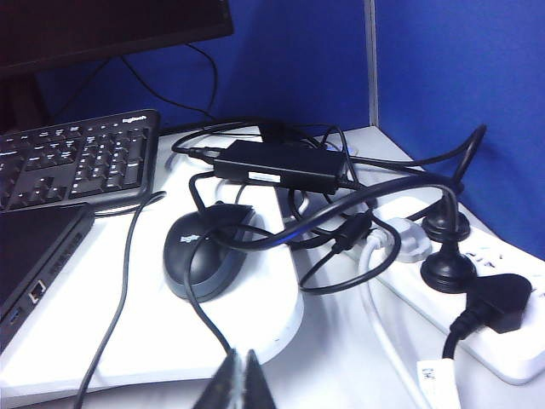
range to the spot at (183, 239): 27 centimetres
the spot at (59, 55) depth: 43 centimetres
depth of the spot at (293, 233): 20 centimetres
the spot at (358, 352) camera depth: 28 centimetres
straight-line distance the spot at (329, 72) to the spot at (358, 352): 47 centimetres
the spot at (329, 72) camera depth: 62 centimetres
